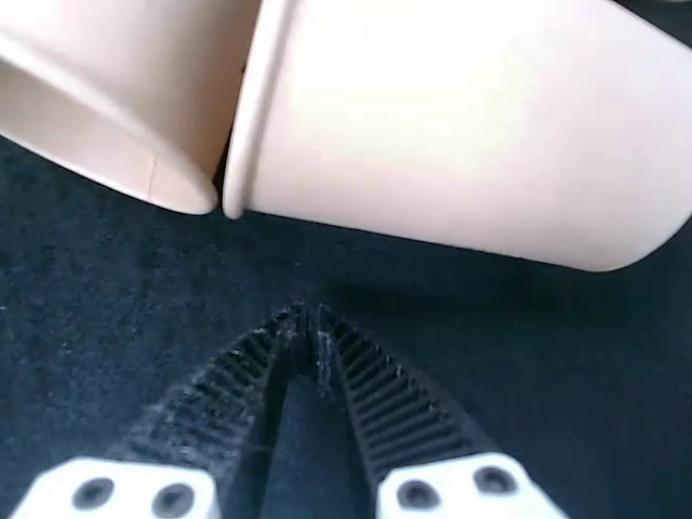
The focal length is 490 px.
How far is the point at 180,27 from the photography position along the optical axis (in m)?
0.085

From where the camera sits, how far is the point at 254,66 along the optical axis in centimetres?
7.5

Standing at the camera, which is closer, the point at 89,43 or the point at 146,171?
the point at 89,43

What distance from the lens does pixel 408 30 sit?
0.255ft

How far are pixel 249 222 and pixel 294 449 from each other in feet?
0.222

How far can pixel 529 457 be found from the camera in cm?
14.7

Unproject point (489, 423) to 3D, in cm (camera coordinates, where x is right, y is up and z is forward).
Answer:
(3.9, -4.9, 14.6)

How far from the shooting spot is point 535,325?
14.9cm

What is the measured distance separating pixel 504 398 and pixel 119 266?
0.120 meters

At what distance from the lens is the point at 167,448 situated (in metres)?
0.085

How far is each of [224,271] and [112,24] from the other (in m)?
0.079

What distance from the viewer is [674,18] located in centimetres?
14.8

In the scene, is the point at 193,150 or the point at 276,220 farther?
the point at 276,220

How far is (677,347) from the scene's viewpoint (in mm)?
151

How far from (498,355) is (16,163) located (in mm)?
153

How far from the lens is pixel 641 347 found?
0.150 metres

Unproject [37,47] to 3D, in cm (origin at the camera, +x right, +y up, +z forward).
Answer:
(-4.5, 3.0, 6.8)

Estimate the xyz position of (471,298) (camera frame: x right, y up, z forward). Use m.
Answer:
(0.035, -0.012, 0.148)

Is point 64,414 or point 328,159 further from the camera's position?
point 64,414

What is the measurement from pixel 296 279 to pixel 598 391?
0.098 metres

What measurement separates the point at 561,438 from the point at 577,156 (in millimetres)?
93
